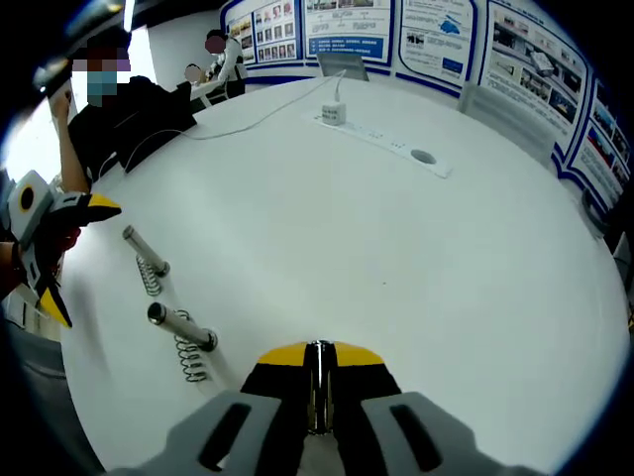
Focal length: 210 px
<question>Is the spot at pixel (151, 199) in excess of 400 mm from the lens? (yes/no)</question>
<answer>no</answer>
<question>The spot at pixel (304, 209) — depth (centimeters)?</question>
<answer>around 19.4 cm</answer>
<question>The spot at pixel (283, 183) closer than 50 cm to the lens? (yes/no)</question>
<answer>yes</answer>
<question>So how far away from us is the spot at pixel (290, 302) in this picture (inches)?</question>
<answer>around 5.5 in</answer>
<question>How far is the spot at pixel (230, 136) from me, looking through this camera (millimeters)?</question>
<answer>around 321 mm</answer>
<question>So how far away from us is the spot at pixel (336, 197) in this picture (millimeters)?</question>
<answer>around 204 mm</answer>
